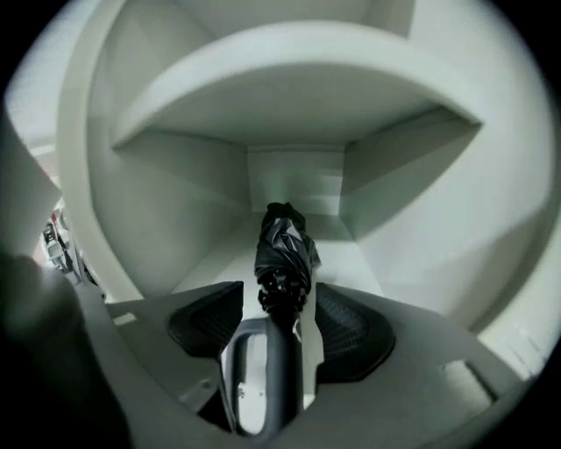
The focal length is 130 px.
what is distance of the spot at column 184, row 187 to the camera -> 15.8 centimeters.
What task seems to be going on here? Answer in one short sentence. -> A gripper seems to be putting a black item into a pale compartment or taking it out.
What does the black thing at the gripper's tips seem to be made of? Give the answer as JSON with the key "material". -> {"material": "seemingly a thin, shiny, crinkled material such as plastic or nylon fabric"}
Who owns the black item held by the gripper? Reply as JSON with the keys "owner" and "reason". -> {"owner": null, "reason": "The photo doesn't show who owns it, so I can't tell."}
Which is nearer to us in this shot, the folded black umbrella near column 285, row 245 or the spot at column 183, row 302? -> The spot at column 183, row 302.
